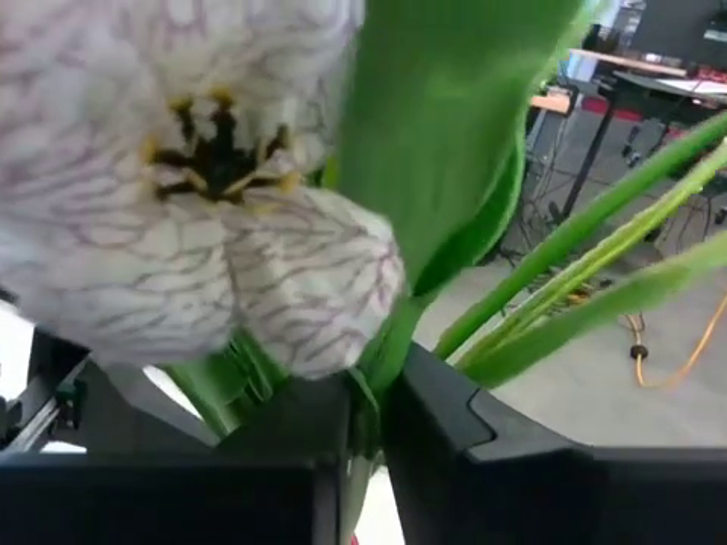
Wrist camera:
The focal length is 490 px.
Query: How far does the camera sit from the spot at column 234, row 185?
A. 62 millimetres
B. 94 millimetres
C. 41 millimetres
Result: A
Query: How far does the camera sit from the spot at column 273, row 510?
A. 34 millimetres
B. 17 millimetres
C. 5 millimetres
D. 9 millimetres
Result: A
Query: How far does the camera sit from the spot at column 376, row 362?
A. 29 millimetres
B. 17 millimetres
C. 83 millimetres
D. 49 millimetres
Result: C
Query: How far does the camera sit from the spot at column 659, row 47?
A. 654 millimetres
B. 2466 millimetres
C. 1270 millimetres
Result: B
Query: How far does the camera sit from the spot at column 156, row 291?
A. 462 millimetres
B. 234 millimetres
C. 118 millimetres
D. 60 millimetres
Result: D
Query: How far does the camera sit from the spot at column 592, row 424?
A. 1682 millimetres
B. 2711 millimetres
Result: A
